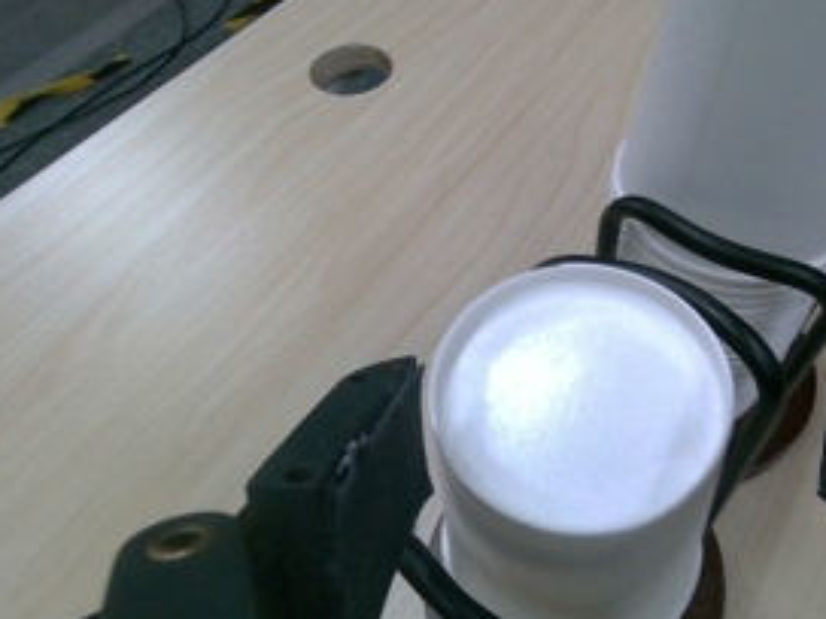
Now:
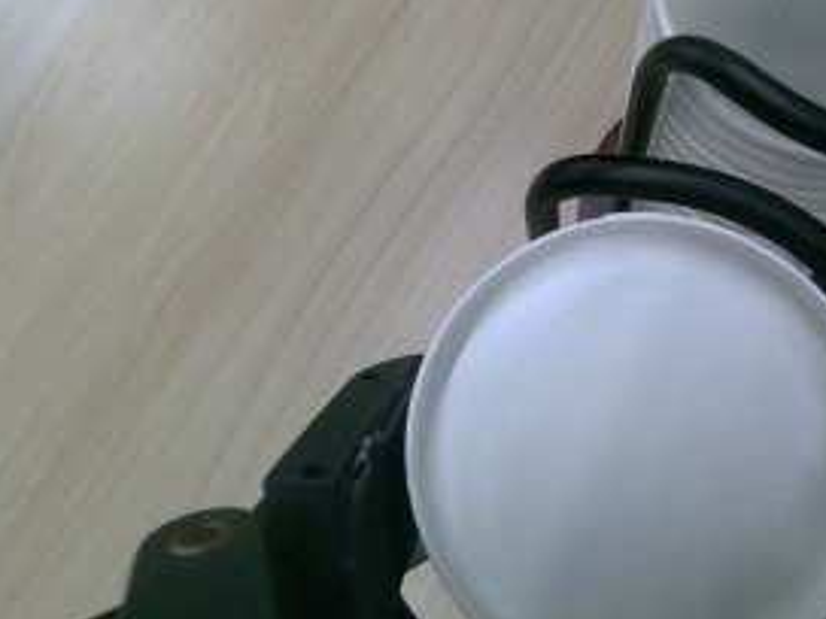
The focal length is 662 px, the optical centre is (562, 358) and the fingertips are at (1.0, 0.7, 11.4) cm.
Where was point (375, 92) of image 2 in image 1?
[410, 263]
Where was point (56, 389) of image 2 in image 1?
[108, 480]
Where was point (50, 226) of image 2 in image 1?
[131, 353]
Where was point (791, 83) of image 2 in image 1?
[703, 224]
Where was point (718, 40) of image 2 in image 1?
[652, 198]
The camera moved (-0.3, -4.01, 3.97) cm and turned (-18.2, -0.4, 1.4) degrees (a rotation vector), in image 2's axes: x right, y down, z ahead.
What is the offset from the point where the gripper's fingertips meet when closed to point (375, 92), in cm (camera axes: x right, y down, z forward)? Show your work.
Same point in image 1: (410, 263)
Lens distortion: small
With the camera's turn undone = (410, 263) rotated by (18.2, 0.4, -1.4) degrees = (394, 35)
Parallax in y = 35 - 92 = -57 px
Pixels from centre = 35 - 358 = -323 px
Depth = (focal length * move down - pixels from centre * move ahead) / parallax = (662 * (-4.01) - (-323) * 3.97) / (-57) = (-2654.62 - (-1282.31)) / (-57) = -1372.31 / (-57) = 24.1 cm
Right of the camera = (x - centre x) * depth / focal length = (375 - 562) * 24.1 / 662 = -6.8 cm
Down from the camera = (y - centre y) * depth / focal length = (92 - 358) * 24.1 / 662 = -9.7 cm
From the fingertips = (right, down, depth) - fingertips = (-6.8, -9.7, 24.1) - (1.0, 0.7, 11.4) = (-7.8, -10.4, 12.7) cm
Between the fingers? no
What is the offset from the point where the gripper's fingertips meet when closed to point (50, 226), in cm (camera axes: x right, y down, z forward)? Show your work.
Same point in image 1: (131, 353)
Lens distortion: small
With the camera's turn undone = (131, 353) rotated by (18.2, 0.4, -1.4) degrees = (113, 147)
Parallax in y = 147 - 226 = -79 px
Pixels from centre = 147 - 358 = -211 px
Depth = (focal length * move down - pixels from centre * move ahead) / parallax = (662 * (-4.01) - (-211) * 3.97) / (-79) = (-2654.62 - (-837.67)) / (-79) = -1816.95 / (-79) = 23.0 cm
Right of the camera ~ -18.1 cm
Down from the camera ~ -4.6 cm
From the fingertips = (right, down, depth) - fingertips = (-18.1, -4.6, 23.0) - (1.0, 0.7, 11.4) = (-19.1, -5.3, 11.6) cm
Between the fingers? no
